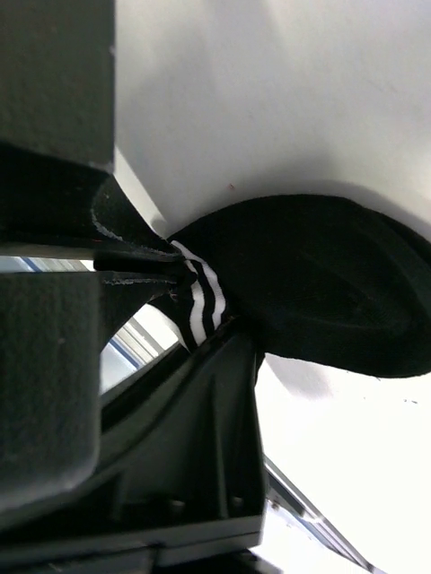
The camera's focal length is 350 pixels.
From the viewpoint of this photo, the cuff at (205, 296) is 14.6 cm away.
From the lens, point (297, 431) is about 24.8 cm away.
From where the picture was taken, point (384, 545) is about 35.6 cm away.
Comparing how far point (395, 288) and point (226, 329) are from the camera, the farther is point (226, 329).
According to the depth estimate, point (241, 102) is 8.9 cm from the camera.
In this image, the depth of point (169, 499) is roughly 11.5 cm.
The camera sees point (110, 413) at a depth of 12.6 cm.
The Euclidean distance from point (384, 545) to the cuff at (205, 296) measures 38.1 cm.
